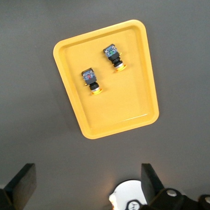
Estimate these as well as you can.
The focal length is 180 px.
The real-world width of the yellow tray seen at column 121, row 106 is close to 26 centimeters.
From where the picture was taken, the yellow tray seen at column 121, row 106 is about 61 centimeters away.
